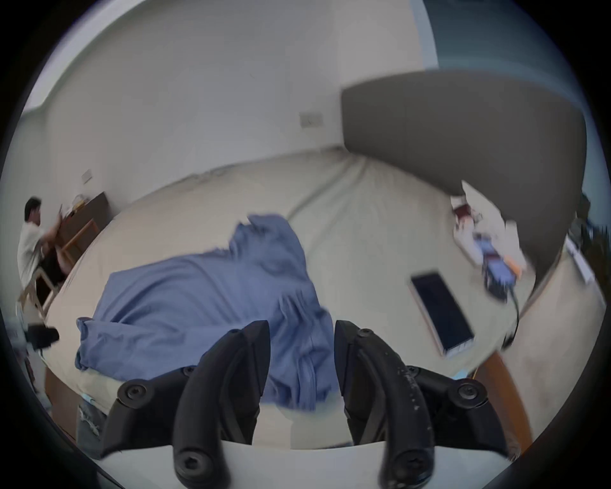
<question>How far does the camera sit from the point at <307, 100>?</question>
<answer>It's about 108.1 cm away.</answer>
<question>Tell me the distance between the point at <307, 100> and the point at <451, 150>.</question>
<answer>Just about 109.9 cm.</answer>
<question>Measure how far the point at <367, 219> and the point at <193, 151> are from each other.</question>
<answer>It's about 134.4 cm.</answer>
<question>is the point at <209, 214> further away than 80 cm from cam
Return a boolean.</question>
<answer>False</answer>
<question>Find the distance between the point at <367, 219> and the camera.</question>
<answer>The depth is 48.9 cm.</answer>
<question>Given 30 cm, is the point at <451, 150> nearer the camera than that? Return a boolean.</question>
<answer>False</answer>
